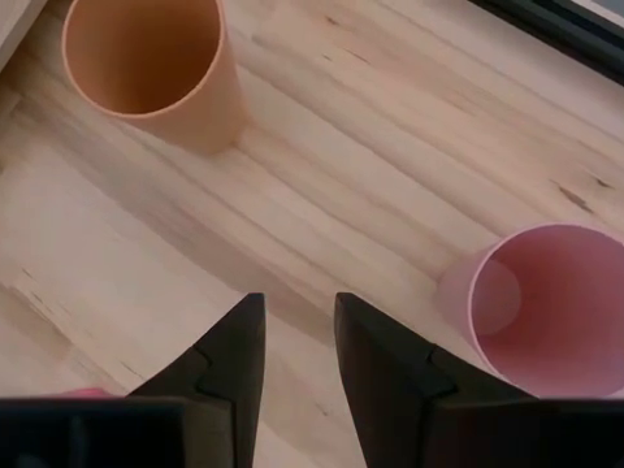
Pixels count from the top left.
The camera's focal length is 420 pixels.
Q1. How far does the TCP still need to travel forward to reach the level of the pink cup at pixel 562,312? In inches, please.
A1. About 4.6 inches.

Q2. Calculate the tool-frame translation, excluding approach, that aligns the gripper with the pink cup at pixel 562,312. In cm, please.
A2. 16.1 centimetres right, then 7.1 centimetres down.

